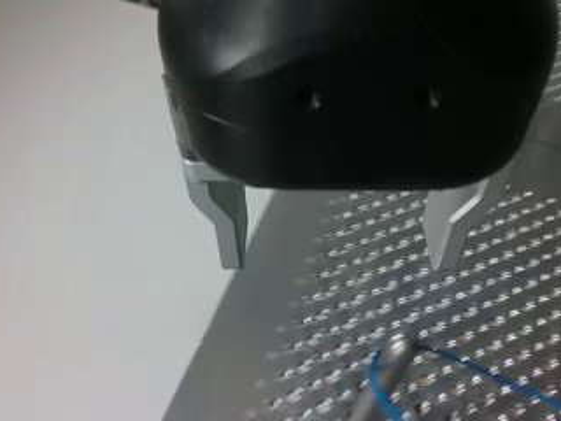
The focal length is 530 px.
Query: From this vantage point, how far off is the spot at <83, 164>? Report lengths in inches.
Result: 17.8
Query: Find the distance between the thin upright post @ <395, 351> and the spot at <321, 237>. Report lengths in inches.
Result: 8.6
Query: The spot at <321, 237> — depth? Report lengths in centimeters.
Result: 41.6
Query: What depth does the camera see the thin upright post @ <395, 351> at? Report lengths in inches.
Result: 7.9
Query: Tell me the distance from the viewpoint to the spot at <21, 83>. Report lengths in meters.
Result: 0.506
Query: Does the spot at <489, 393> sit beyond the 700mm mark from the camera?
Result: No
